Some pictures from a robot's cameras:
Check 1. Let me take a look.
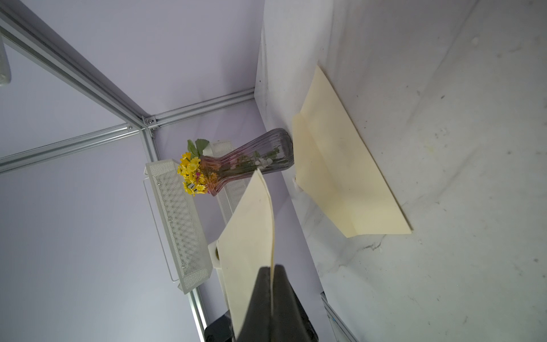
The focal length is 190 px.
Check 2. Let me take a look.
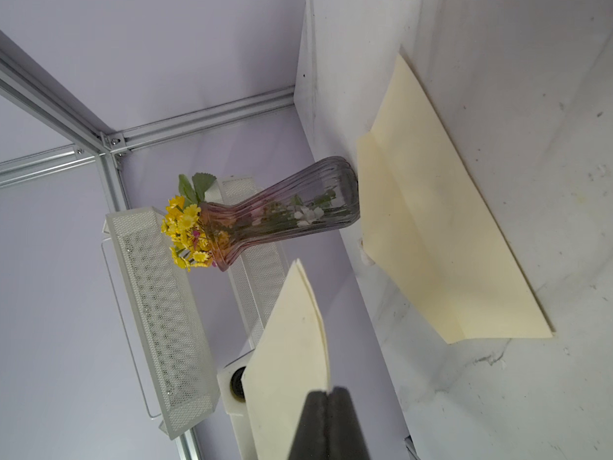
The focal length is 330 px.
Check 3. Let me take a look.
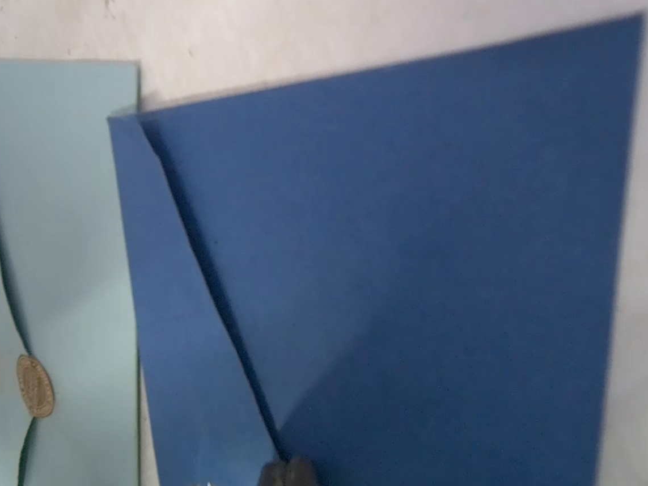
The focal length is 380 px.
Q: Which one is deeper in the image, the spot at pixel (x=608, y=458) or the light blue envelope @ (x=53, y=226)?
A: The light blue envelope @ (x=53, y=226)
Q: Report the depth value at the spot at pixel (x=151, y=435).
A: Approximately 119 mm
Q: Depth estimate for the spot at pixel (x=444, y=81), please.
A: Approximately 71 mm
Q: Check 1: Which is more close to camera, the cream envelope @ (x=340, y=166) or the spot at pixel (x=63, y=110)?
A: The cream envelope @ (x=340, y=166)
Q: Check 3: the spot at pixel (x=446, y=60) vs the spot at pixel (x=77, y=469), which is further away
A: The spot at pixel (x=77, y=469)
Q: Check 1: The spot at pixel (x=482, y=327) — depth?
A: Approximately 162 mm
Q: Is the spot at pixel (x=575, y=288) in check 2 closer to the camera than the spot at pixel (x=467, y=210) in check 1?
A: No
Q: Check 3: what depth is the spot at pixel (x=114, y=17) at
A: Approximately 98 mm
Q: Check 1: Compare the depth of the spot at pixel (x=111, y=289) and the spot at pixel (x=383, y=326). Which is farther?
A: The spot at pixel (x=111, y=289)
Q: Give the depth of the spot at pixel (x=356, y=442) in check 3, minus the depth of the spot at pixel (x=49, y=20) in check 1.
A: -203 mm
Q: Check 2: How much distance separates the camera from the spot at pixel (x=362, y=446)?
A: Approximately 73 mm
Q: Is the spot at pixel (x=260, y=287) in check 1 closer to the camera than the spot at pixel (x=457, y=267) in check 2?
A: Yes
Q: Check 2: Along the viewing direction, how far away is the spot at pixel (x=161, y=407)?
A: Approximately 505 mm
